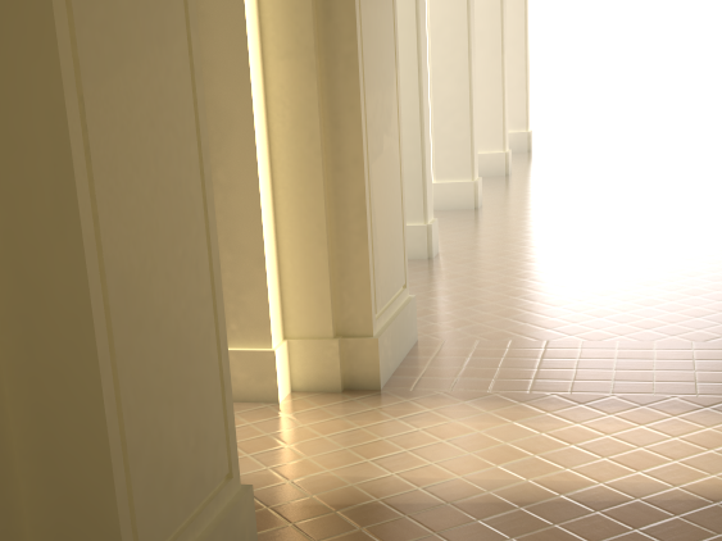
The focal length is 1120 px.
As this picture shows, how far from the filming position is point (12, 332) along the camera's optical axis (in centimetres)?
445

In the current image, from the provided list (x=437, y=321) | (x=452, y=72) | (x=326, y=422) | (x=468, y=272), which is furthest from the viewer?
(x=452, y=72)

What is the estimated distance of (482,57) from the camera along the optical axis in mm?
20974

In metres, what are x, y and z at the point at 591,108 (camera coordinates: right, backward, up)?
(6.88, -35.27, 4.80)

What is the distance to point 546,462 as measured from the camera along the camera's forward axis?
722 cm

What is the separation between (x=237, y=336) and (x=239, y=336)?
0.04ft

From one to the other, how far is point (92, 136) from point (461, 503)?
11.1 feet

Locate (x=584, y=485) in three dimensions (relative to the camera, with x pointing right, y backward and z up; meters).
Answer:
(1.34, -6.82, -1.30)

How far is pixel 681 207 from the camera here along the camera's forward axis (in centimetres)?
1653

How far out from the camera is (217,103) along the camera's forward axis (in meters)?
8.37

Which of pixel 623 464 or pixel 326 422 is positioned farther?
pixel 326 422

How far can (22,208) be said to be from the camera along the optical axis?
170 inches

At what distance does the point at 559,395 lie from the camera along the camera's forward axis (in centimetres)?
852

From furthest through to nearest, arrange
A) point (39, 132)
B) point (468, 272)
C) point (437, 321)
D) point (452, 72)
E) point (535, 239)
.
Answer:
1. point (452, 72)
2. point (535, 239)
3. point (468, 272)
4. point (437, 321)
5. point (39, 132)

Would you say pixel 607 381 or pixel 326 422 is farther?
pixel 607 381

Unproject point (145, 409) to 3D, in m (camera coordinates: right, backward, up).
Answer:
(-0.93, -4.79, -0.60)

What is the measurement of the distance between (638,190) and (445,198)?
311cm

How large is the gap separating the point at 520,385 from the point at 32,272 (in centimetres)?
519

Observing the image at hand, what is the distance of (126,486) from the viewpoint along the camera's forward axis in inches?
181

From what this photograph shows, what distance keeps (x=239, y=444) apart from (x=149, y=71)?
11.8 feet

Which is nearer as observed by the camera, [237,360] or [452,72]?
[237,360]

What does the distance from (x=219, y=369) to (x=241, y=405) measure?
3040mm

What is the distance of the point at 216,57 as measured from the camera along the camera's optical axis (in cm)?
830
